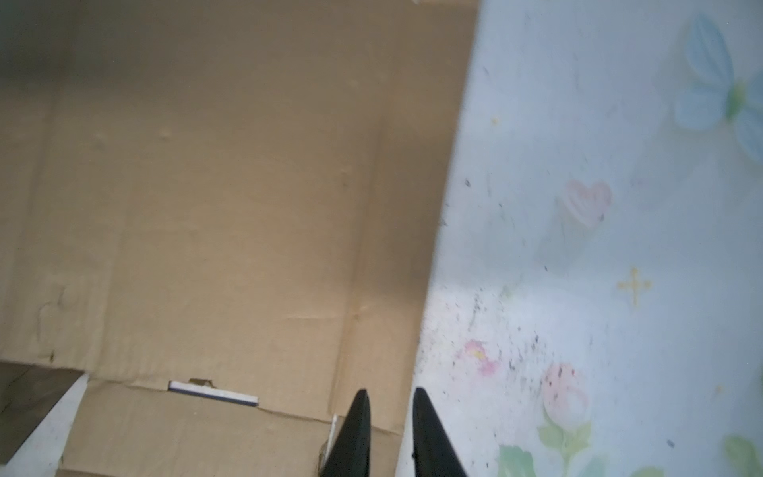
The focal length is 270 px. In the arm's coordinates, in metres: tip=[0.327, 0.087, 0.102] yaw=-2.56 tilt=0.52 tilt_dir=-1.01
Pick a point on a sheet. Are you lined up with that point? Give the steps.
Sheet: pixel (207, 207)
Spot straight below the gripper: (384, 336)
Error right in the image ≈ -0.118 m
Error up in the image ≈ 0.082 m
Image right, in the arm's axes = (cos(yaw), sin(yaw)) = (cos(-2.56), sin(-2.56)) = (-0.836, -0.549)
Image up, in the arm's axes = (-sin(yaw), cos(yaw)) = (0.549, -0.836)
Move = error right * image right + error up * image up = -0.118 * (-0.836, -0.549) + 0.082 * (0.549, -0.836) = (0.144, -0.004) m
Goal = tip + move = (0.327, 0.087) + (0.144, -0.004) = (0.471, 0.083) m
Distance to move = sqrt(0.144^2 + (-0.004)^2) = 0.144 m
Lined up (within 0.02 m)? 0.144 >= 0.02, so no
